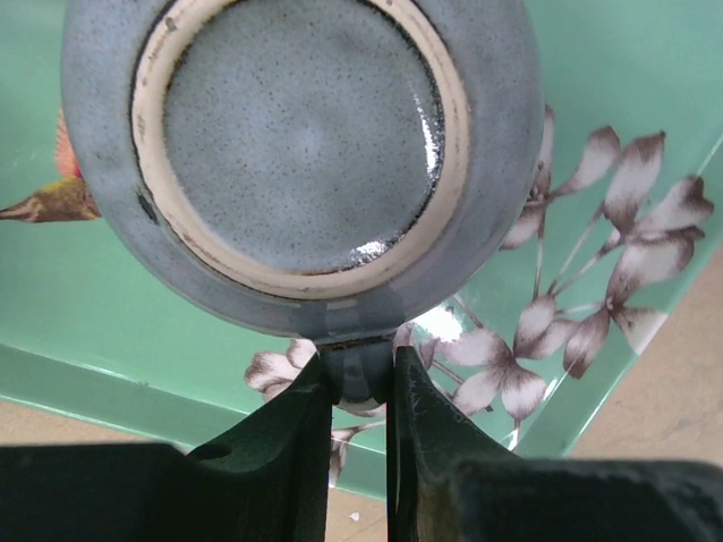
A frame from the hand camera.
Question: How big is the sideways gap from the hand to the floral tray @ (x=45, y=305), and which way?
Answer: 125 millimeters left

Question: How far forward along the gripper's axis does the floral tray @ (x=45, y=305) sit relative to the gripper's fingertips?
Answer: ~33 millimeters

